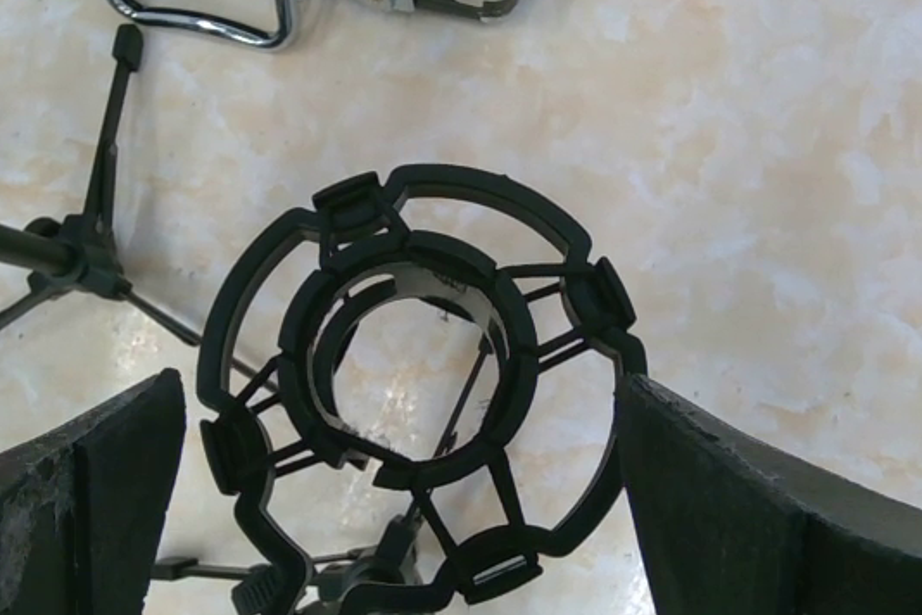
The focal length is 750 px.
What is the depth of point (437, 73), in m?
0.35
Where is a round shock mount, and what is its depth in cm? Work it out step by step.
Location: (430, 268)
Endpoints: (289, 211), (502, 593)
Apparent size = sqrt((502 - 289)^2 + (593 - 211)^2) = 437 px
Actual size ≈ 10.1 cm
Depth = focal length * actual size / apparent size = 750 * 10.1 / 437 = 17.3 cm
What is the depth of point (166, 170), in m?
0.37
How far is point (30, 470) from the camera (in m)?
0.09
